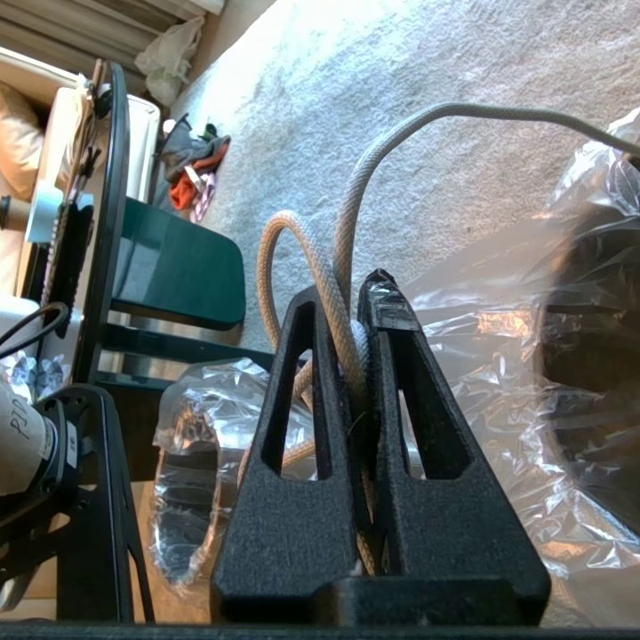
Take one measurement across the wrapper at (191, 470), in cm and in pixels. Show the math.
Real span ~ 24.2 cm
Edges: (162, 575), (223, 363)
Span in pixels = sqrt((223 - 162)**2 + (575 - 363)**2) = 221 px
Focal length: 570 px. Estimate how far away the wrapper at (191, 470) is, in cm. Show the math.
Depth = focal length * real span / span in pixels = 570 * 24.2 / 221 = 62.4 cm
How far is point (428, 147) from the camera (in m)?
0.852
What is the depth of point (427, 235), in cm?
81.9
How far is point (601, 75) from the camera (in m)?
0.616
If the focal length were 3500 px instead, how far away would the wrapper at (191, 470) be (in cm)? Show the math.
Depth = focal length * real span / span in pixels = 3500 * 24.2 / 221 = 383.3 cm
